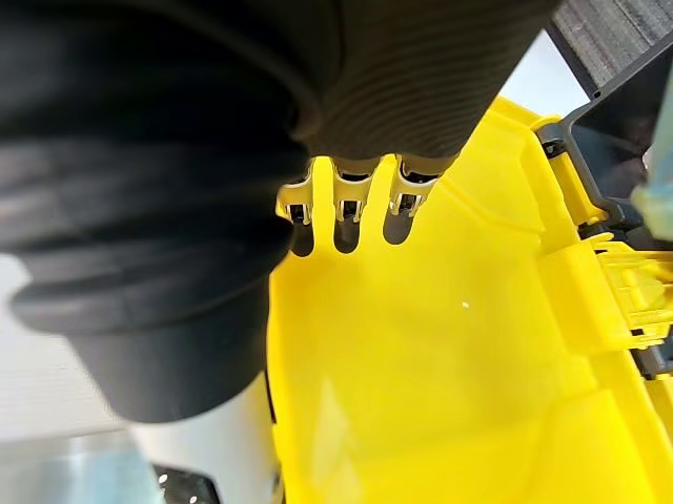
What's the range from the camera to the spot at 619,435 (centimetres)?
24.9 centimetres
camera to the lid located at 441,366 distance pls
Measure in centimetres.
20.8 centimetres
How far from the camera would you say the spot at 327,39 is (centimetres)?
4.5 centimetres
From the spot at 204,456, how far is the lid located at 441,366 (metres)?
0.176 metres
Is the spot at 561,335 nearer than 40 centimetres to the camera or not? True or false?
true
